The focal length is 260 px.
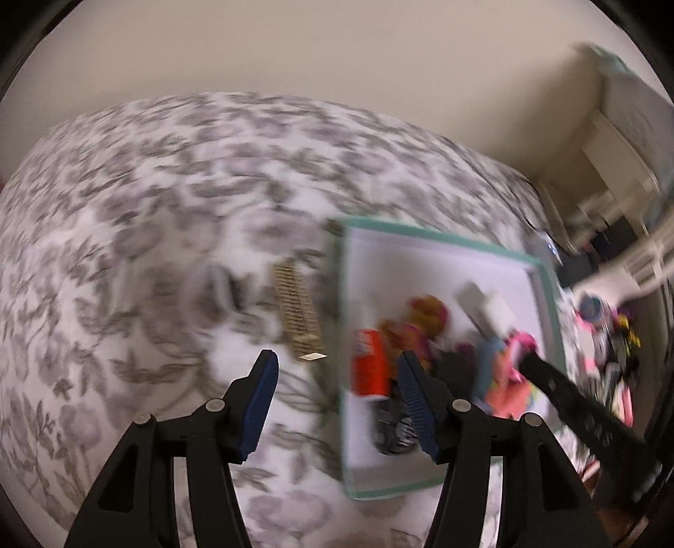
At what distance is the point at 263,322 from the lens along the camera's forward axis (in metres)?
0.201

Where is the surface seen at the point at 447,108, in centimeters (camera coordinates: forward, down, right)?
(35.5, -33.2, 20.4)

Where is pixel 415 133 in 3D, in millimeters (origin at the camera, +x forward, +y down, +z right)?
(365, -263, 135)

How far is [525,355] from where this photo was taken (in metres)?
0.149

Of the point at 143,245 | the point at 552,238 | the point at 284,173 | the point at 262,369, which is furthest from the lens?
the point at 552,238

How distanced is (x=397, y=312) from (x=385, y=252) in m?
0.060

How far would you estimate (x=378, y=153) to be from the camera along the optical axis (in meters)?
0.315

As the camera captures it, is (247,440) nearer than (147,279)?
Yes

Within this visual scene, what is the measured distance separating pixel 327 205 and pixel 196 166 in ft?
0.540

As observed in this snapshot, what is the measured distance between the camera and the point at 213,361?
18.0 cm

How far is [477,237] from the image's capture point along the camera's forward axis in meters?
0.296

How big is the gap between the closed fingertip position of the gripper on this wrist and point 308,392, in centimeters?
7.5

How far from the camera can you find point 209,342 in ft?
0.607

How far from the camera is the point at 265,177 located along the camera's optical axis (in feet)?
0.832

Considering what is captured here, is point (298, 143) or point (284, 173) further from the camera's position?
point (298, 143)

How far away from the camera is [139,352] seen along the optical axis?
166 millimetres

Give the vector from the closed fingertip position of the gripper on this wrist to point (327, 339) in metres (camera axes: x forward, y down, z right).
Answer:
(0.077, 0.005, -0.006)

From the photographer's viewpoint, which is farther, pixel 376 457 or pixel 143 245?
pixel 143 245

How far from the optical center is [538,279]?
0.921 ft

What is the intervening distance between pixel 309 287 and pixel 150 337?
0.147 meters

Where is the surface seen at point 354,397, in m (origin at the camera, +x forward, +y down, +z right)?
(0.191, 0.084, 0.015)

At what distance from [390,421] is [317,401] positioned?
0.058 metres

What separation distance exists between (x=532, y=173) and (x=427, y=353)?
23.45 inches

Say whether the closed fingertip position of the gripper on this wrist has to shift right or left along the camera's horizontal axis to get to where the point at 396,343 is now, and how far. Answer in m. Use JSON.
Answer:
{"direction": "right", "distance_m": 0.046}

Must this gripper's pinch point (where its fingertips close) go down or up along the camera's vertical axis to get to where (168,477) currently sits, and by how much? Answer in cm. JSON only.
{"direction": "down", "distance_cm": 2.1}

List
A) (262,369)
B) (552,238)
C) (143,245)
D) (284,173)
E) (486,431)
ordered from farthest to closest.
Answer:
(552,238) > (284,173) > (143,245) > (262,369) > (486,431)

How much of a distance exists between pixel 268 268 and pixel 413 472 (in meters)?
0.218
